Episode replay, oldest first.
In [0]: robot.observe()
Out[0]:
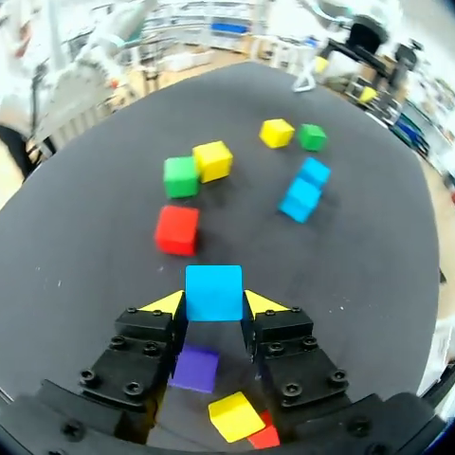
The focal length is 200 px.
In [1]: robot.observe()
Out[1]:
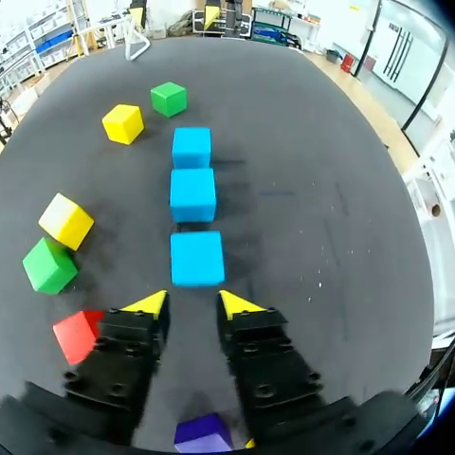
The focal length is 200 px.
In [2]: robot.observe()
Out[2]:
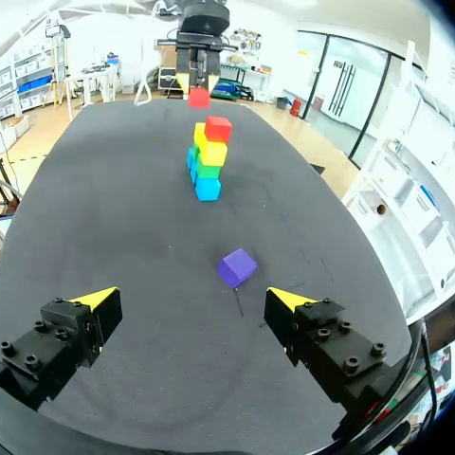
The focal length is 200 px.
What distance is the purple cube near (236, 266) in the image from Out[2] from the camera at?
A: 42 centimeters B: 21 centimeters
B
